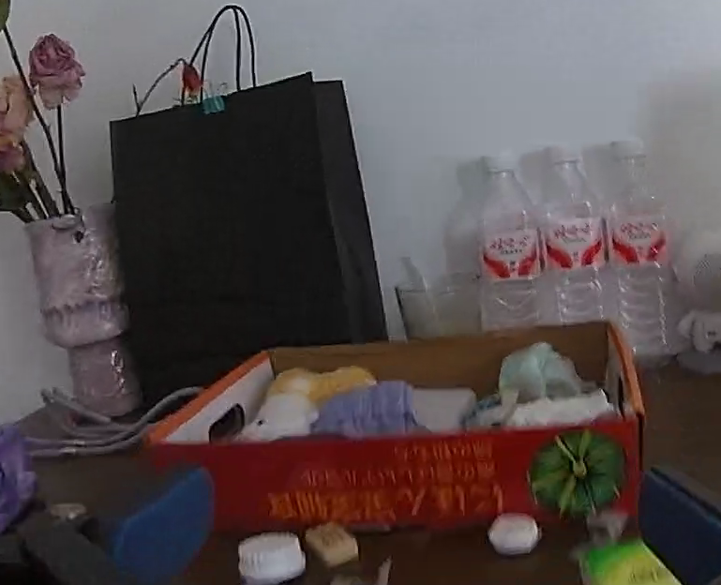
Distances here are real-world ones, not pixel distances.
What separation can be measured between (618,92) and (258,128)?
14.12 inches

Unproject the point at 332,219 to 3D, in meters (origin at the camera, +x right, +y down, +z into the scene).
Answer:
(-0.026, -0.066, 0.638)

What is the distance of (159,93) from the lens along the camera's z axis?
0.734 metres

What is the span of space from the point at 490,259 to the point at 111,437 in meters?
0.421

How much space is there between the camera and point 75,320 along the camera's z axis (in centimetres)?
74.2

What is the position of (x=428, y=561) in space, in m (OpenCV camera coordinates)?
(0.038, 0.159, 0.390)

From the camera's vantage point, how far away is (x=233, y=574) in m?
0.407

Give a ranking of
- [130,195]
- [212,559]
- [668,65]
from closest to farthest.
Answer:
1. [212,559]
2. [668,65]
3. [130,195]

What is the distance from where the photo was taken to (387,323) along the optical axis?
0.752 meters

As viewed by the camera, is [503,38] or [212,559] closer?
[212,559]

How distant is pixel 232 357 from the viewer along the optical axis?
69.7 centimetres

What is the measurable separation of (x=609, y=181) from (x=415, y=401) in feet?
0.985

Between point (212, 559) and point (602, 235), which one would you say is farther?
point (602, 235)

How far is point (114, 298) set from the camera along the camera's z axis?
75.1cm

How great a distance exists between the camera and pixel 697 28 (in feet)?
2.006

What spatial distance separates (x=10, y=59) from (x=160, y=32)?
0.810 ft

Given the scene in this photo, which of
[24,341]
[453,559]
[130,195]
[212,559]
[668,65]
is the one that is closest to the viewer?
[453,559]

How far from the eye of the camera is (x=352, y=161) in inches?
27.64

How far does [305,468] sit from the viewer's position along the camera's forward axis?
42.7 cm

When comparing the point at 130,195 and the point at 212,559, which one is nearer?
the point at 212,559

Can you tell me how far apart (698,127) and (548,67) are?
0.543 feet

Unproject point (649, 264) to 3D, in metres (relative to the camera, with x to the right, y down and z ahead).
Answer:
(0.272, -0.027, 0.619)

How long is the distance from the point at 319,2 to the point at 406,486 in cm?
53.2
